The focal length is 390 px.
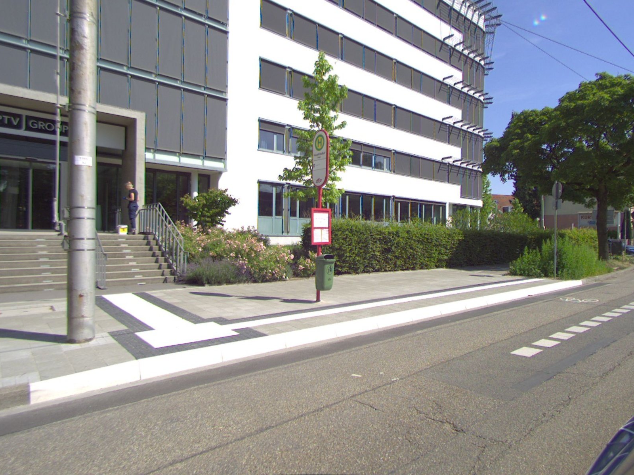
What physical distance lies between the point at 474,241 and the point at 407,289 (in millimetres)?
10057

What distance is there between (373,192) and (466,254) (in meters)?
8.79

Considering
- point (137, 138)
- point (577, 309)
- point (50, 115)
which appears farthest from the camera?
point (137, 138)

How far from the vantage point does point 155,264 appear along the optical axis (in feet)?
35.9

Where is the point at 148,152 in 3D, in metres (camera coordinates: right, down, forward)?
(-7.05, -3.44, 16.39)

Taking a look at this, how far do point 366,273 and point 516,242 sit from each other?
39.8 ft

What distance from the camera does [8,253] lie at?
960 cm

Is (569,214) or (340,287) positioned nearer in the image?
(340,287)

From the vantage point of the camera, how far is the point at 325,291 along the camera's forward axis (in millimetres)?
9527

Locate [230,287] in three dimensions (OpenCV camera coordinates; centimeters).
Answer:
(-216, 121, 976)

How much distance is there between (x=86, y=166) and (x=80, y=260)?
9.73m

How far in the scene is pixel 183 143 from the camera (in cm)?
1722

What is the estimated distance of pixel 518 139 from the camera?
20.1 metres

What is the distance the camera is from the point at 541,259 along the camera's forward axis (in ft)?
48.4

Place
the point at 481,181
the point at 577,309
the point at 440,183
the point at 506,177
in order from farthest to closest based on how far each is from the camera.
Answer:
the point at 481,181
the point at 440,183
the point at 506,177
the point at 577,309

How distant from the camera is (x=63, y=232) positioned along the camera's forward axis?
11.0 metres

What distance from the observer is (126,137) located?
15.7 metres

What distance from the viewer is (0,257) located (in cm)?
952

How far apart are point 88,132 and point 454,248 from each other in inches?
606

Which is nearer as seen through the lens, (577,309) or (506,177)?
(577,309)

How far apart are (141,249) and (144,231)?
517 millimetres

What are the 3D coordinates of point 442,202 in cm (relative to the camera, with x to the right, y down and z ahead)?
(995, -266, 3112)

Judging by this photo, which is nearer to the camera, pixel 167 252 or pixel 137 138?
pixel 167 252
